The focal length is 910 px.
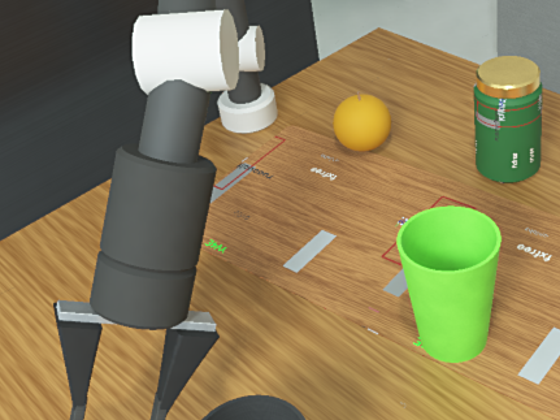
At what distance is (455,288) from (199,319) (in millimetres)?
196

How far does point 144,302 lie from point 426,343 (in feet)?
0.88

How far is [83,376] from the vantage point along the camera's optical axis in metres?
0.62

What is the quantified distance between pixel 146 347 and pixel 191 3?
0.35 meters

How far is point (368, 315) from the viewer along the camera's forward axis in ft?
2.67

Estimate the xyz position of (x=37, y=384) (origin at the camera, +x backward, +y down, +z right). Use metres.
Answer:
(-0.813, 0.153, -0.214)

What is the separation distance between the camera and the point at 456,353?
2.444ft

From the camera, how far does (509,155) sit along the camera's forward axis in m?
0.90

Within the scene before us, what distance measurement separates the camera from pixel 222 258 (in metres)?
0.91

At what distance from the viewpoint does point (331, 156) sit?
101.4cm

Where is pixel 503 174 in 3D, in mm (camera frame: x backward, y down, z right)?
(-919, -36, 229)

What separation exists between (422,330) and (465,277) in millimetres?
86

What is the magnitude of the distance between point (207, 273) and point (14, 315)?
0.618ft

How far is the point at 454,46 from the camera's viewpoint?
8.490 ft

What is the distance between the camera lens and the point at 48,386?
2.652ft

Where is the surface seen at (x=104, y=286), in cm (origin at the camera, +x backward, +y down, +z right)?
(-60.6, 5.1, -11.6)

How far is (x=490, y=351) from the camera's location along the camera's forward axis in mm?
758
